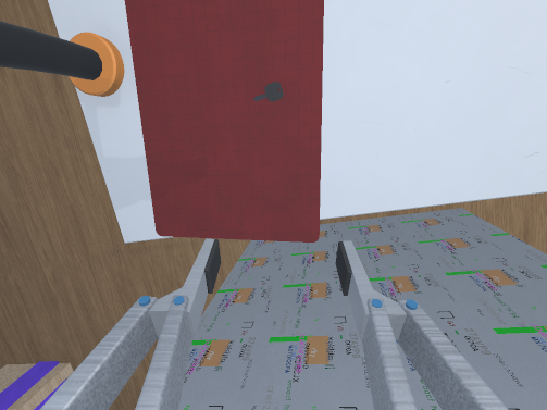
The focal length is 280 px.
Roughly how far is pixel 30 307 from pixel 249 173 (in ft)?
7.318

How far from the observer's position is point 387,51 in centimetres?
37.9

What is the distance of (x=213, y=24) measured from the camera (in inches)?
16.07

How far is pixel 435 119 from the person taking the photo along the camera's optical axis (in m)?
0.389

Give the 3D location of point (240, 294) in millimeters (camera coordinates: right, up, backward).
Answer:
(-99, -279, -872)

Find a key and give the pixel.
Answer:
(271, 92)

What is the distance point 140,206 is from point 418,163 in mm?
467

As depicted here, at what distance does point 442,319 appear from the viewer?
0.608 m

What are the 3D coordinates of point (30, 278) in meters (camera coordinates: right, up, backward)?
(-1.544, -0.474, -1.810)

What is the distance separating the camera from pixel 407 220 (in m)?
1.228

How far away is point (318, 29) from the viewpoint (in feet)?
1.268

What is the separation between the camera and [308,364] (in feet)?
1.825

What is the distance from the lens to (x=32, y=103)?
1.495 metres
